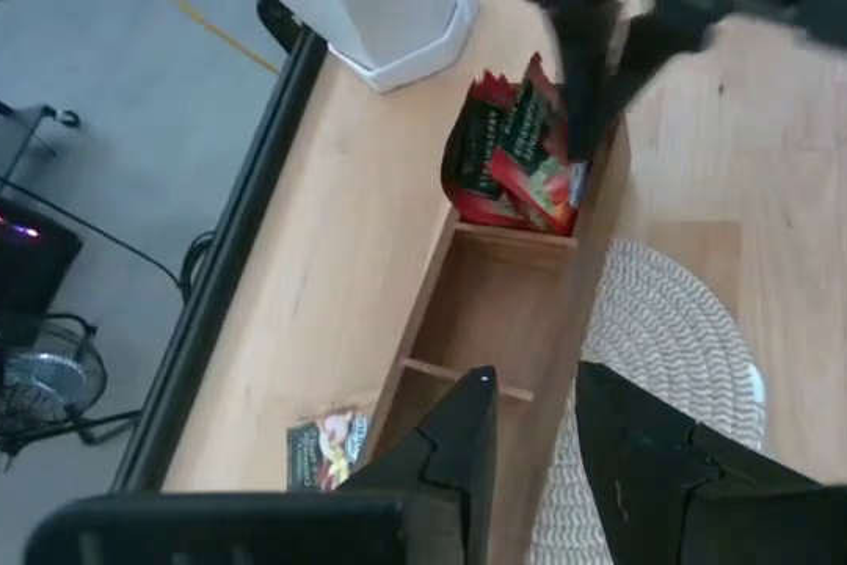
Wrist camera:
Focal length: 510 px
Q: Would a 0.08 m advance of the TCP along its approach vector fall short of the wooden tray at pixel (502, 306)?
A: yes
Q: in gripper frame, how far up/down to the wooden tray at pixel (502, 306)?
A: 0.056 m down
